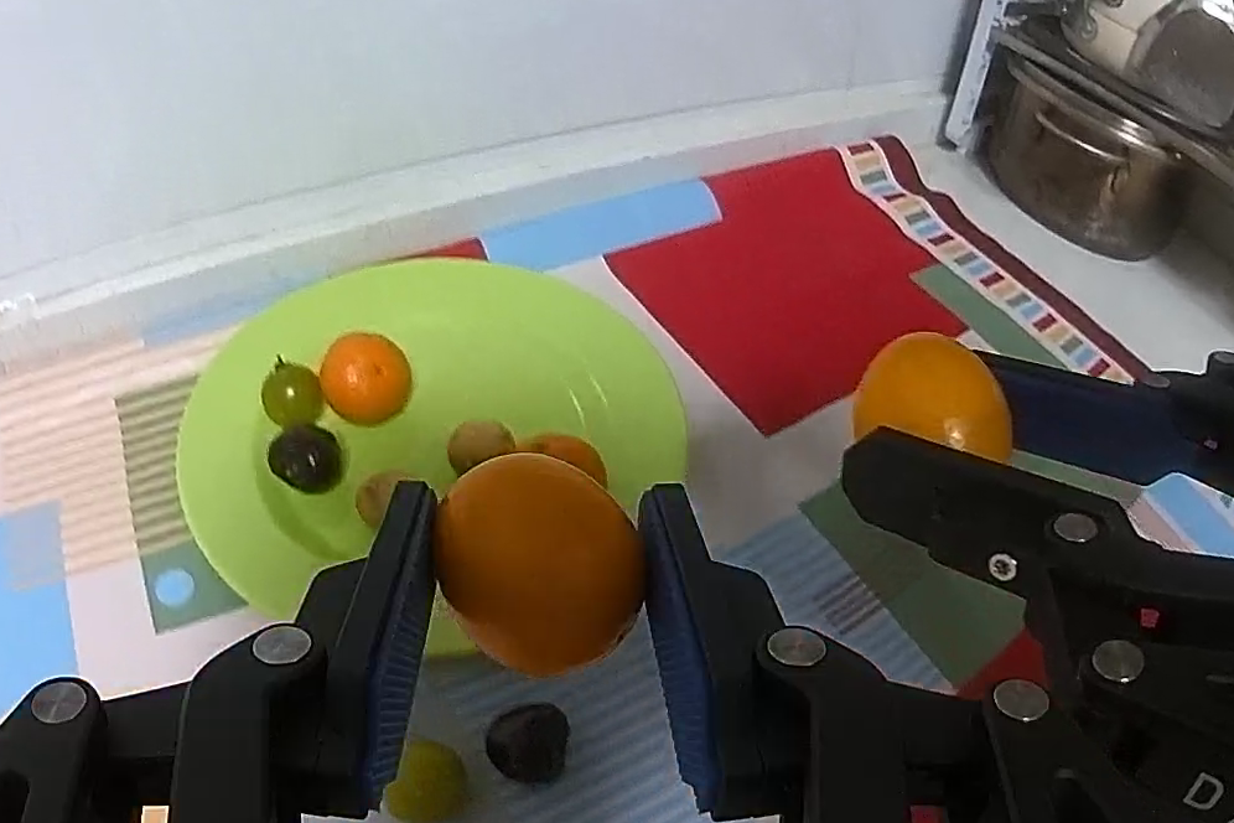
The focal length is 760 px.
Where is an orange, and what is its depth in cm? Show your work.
Location: (535, 552)
Edges: (456, 613), (621, 510)
Span in the image = sqrt((621 - 456)^2 + (613 - 510)^2) = 195 px
Real span ≈ 2.8 cm
Distance from the camera = focal length * real span / span in the image = 760 * 2.8 / 195 = 10.9 cm
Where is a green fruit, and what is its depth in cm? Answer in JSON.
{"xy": [433, 787], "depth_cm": 19.7}
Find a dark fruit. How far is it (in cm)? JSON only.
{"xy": [529, 736], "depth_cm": 21.1}
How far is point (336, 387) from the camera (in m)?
0.311
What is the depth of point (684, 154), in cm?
46.4
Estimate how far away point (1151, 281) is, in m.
0.458
